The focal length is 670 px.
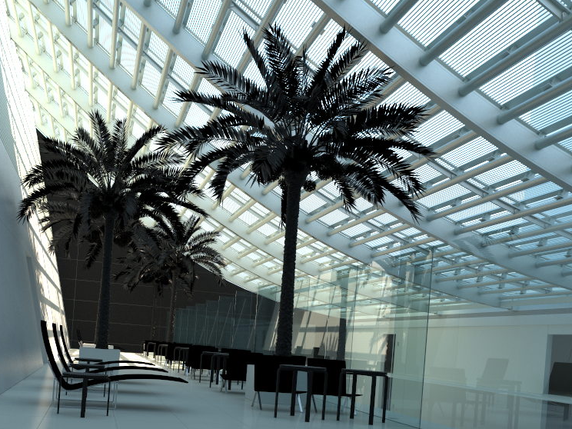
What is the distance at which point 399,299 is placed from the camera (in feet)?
31.3

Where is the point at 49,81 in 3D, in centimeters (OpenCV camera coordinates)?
(-1127, -623, 3345)

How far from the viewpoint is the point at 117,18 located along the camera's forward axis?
20.7 metres

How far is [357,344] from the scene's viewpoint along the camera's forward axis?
11966mm

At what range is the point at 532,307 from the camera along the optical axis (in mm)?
7405

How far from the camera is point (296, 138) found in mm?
11730

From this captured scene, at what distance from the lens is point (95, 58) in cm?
2415

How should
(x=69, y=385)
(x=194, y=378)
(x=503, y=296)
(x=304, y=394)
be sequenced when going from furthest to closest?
(x=194, y=378) > (x=304, y=394) > (x=69, y=385) > (x=503, y=296)

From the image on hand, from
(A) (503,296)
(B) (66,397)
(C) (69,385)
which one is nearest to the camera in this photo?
(A) (503,296)

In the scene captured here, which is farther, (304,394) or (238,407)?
(304,394)

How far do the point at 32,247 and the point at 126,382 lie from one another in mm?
9245

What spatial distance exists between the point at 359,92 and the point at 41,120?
31.7 metres

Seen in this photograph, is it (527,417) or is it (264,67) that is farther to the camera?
(264,67)

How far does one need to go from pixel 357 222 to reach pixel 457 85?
9490 mm

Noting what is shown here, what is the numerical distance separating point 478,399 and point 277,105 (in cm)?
620

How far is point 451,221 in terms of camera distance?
20357 millimetres

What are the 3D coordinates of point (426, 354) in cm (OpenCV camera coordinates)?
(202, 198, 949)

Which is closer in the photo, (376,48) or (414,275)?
(414,275)

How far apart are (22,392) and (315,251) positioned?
756 inches

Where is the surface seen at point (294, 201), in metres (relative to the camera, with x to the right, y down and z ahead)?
(0.16, -0.23, 12.92)

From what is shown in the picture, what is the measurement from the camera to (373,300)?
457 inches

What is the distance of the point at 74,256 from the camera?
40761 mm

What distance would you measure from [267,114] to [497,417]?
7124 mm
